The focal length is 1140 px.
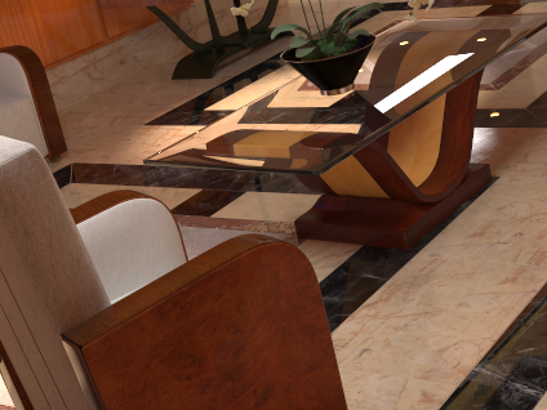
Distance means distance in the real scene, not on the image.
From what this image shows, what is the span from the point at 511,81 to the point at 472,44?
120cm

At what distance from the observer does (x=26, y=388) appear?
2.92 metres

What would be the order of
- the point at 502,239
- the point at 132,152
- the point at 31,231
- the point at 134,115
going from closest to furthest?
the point at 31,231
the point at 502,239
the point at 132,152
the point at 134,115

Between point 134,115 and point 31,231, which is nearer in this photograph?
point 31,231

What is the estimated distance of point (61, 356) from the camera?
8.08 feet

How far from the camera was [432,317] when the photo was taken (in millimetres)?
3310

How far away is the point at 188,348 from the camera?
8.05 feet

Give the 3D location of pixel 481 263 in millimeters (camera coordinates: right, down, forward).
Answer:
(647, 182, 3558)

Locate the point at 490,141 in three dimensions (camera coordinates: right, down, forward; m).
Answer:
(0.87, -0.25, 4.56)

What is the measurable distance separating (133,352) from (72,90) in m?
4.53

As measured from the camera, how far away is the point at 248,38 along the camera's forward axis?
6.86 metres

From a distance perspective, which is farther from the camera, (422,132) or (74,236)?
(422,132)

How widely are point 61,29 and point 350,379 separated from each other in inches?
158

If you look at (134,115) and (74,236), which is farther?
(134,115)

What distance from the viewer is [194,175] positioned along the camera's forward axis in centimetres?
500

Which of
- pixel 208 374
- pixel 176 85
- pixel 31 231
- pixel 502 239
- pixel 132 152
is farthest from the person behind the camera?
pixel 176 85

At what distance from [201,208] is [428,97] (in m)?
1.30

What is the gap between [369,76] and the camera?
4003mm

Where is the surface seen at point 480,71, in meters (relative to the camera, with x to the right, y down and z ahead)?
(0.75, -0.48, 4.07)

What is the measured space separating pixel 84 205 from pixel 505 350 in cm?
117

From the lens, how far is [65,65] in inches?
262

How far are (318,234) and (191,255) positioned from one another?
0.48 m

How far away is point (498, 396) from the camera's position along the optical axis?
9.38ft
